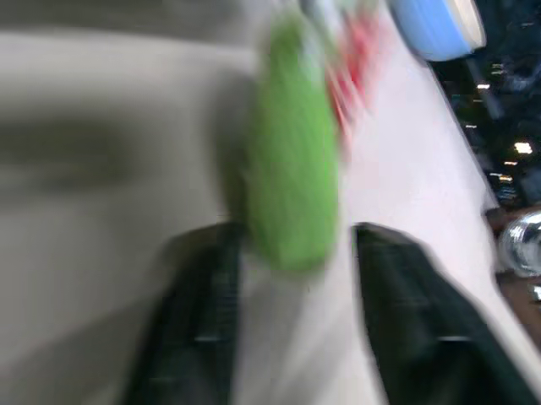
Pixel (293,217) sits 9 cm from the camera.
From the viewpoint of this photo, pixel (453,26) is 36 cm away.
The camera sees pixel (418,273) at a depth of 7 cm.
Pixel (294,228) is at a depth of 9 cm.
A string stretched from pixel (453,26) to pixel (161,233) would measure 41 cm.
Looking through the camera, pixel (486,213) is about 40 cm away.
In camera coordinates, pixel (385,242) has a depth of 8 cm.
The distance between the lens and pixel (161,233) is 8 cm.
